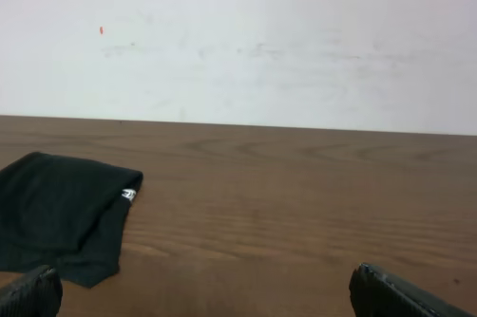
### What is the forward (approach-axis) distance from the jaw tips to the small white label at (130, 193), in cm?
26.8cm

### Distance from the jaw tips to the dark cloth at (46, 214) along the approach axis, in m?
0.201m

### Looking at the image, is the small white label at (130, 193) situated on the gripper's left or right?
left

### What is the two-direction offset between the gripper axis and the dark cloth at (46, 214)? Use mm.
left: 172mm, then down: 112mm

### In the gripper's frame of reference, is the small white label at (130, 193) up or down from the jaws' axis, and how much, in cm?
down: 12.5cm

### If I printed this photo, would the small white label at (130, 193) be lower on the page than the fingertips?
no

